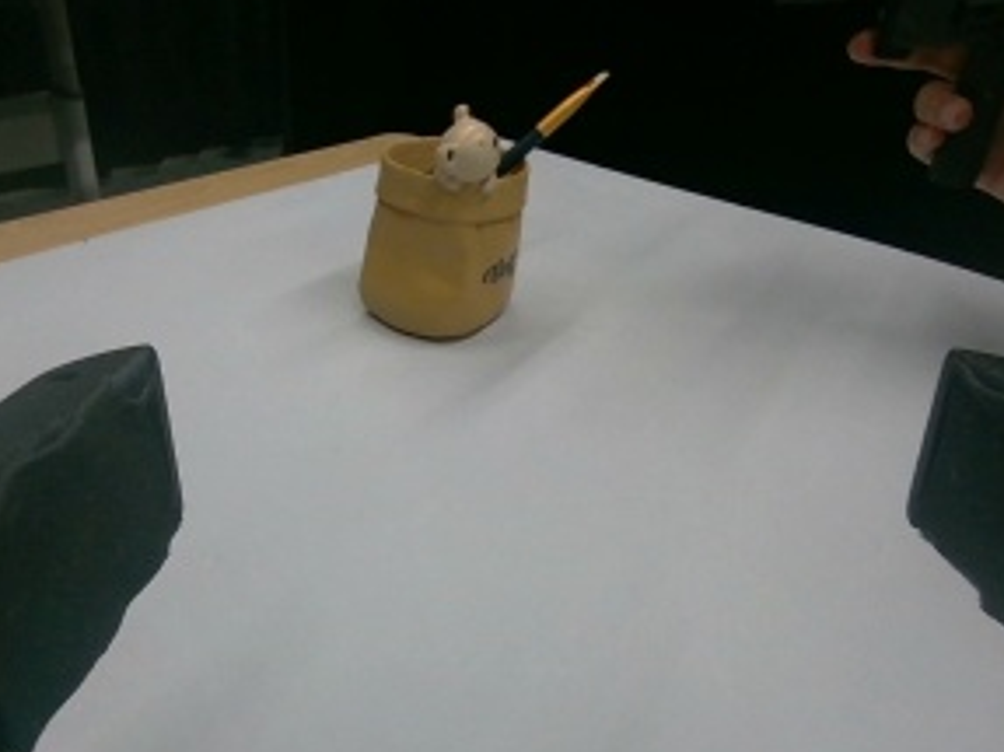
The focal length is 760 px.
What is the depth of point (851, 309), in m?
0.467
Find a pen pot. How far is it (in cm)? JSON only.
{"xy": [446, 232], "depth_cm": 34.3}
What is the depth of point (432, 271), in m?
0.352
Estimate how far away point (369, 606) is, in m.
0.229
